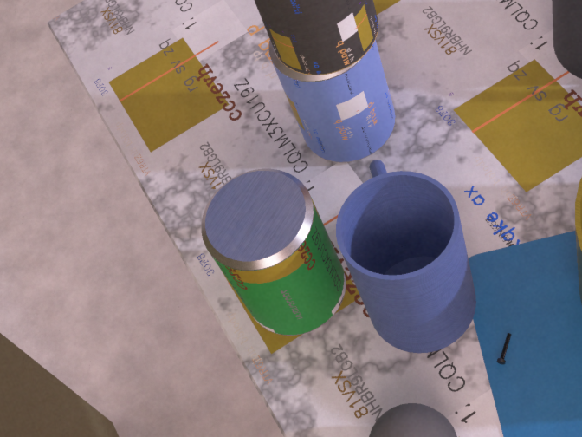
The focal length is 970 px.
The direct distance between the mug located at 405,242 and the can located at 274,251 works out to 4.5 inches.
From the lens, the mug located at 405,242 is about 26.4 inches away.
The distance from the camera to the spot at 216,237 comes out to 24.2 inches.
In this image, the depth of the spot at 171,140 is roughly 31.7 inches.
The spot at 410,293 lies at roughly 22.8 inches from the camera.
